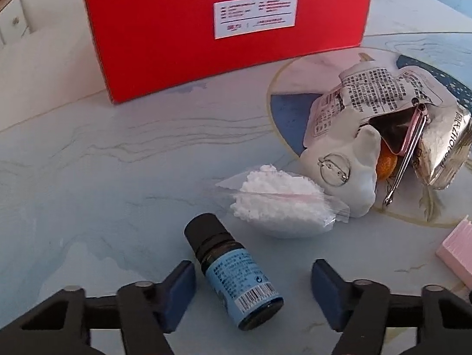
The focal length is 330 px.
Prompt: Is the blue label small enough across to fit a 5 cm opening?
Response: Yes

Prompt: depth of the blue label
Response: 13.9 cm

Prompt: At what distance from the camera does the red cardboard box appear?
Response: 23.0 cm

